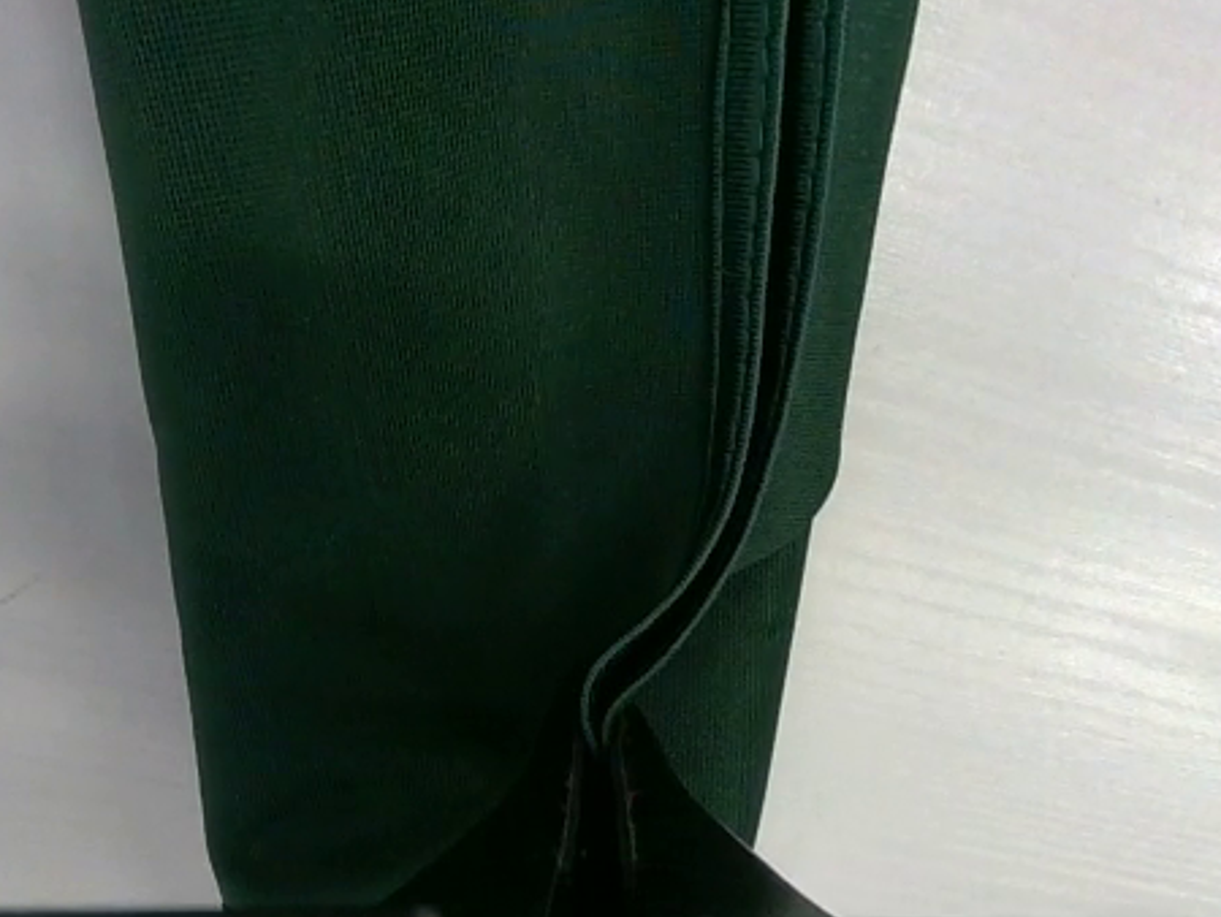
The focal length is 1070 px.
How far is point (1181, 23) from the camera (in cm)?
12.5
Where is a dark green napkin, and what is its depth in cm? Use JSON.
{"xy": [497, 231], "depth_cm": 12.1}
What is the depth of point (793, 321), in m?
0.128
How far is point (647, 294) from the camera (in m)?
0.125
